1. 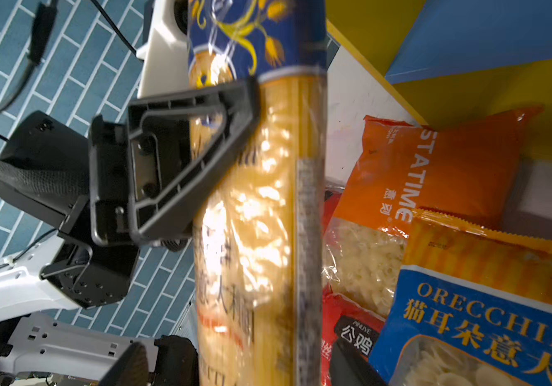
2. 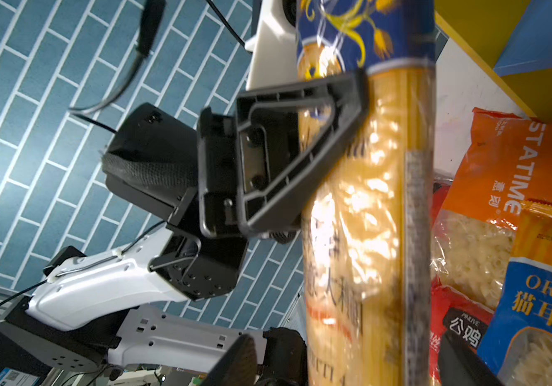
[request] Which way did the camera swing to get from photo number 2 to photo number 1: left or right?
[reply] right
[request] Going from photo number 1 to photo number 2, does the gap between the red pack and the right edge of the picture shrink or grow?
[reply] shrink
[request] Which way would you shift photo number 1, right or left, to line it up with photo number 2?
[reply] right
